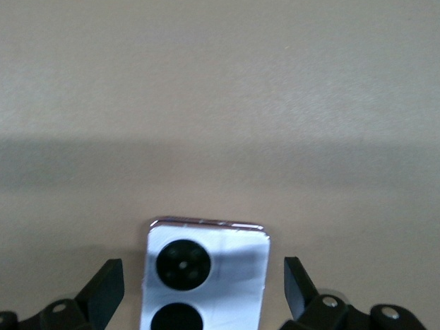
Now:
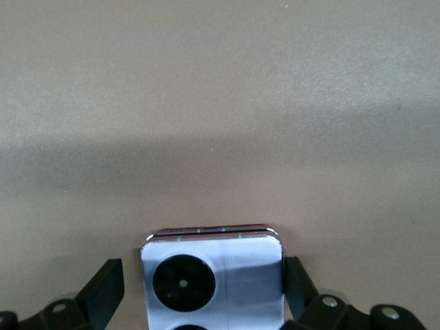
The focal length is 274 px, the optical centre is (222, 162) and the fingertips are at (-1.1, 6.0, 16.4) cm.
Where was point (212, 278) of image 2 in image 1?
[208, 262]
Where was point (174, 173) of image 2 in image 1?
[176, 172]
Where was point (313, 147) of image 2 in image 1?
[295, 163]
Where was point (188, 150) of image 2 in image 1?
[191, 153]
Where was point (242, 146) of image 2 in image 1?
[238, 156]
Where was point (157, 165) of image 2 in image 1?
[161, 164]
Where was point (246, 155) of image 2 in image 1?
[240, 164]
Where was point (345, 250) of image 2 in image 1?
[322, 249]
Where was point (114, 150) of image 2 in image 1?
[119, 148]
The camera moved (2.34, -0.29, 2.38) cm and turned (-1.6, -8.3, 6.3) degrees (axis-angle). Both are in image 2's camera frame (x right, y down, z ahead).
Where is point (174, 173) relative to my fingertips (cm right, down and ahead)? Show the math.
In image 1: (176, 172)
Lens distortion: small
Corrected for the turn = (176, 172) rotated by (1.6, 8.3, -6.3) degrees = (217, 167)
Parallax in x = 217 - 174 = 43 px
Pixels from centre = 217 - 222 = -5 px
Depth = (focal length * move right - pixels from centre * move ahead) / parallax = (274 * 2.34 - (-5) * 2.38) / 43 = (641.16 - (-11.9)) / 43 = 653.06 / 43 = 15.2 cm
Right of the camera = (x - centre x) * depth / focal length = (174 - 222) * 15.2 / 274 = -2.7 cm
Down from the camera = (y - centre y) * depth / focal length = (173 - 162) * 15.2 / 274 = 0.6 cm
From the fingertips = (right, down, depth) - fingertips = (-2.7, 0.6, 15.2) - (-1.1, 6.0, 16.4) = (-1.6, -5.4, -1.2) cm
Would closing now pinch that exact spot? no
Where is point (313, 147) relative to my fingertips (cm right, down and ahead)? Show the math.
In image 1: (295, 163)
Lens distortion: small
Corrected for the turn = (295, 163) rotated by (1.6, 8.3, -6.3) degrees = (339, 145)
Parallax in x = 339 - 313 = 26 px
Pixels from centre = 339 - 222 = 117 px
Depth = (focal length * move right - pixels from centre * move ahead) / parallax = (274 * 2.34 - 117 * 2.38) / 26 = (641.16 - 278.46) / 26 = 362.7 / 26 = 13.9 cm
Right of the camera = (x - centre x) * depth / focal length = (313 - 222) * 13.9 / 274 = 4.6 cm
Down from the camera = (y - centre y) * depth / focal length = (147 - 162) * 13.9 / 274 = -0.8 cm
From the fingertips = (right, down, depth) - fingertips = (4.6, -0.8, 13.9) - (-1.1, 6.0, 16.4) = (5.7, -6.8, -2.5) cm
Would closing now pinch that exact spot? no
